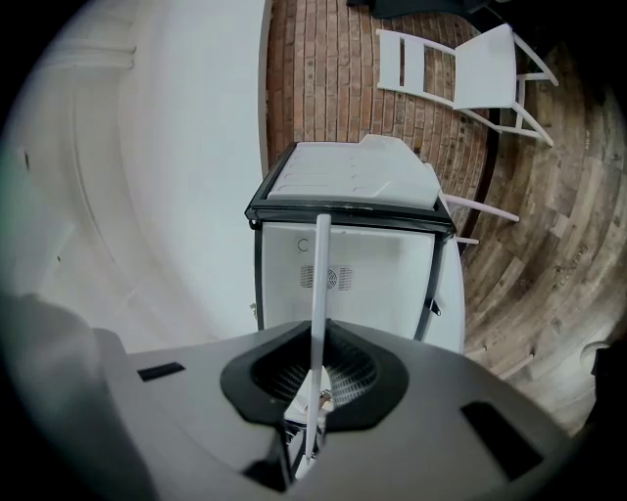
Input: Find how much deeper the spot at (212, 314) is than the fridge near (372, 265) in this image. Measure in centimetres. Return JSON.
Output: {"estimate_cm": 116.1}
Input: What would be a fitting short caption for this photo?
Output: Gripper facing an open white compartment
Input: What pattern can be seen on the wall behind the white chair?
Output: It has a pattern of reddish-brown bricks with lighter joints.
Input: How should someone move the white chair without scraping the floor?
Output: Lift it clear of the floor with a firm grip on its frame rather than dragging it.
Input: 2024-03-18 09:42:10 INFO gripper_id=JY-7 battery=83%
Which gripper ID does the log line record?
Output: The log line records the gripper ID as JY-7.
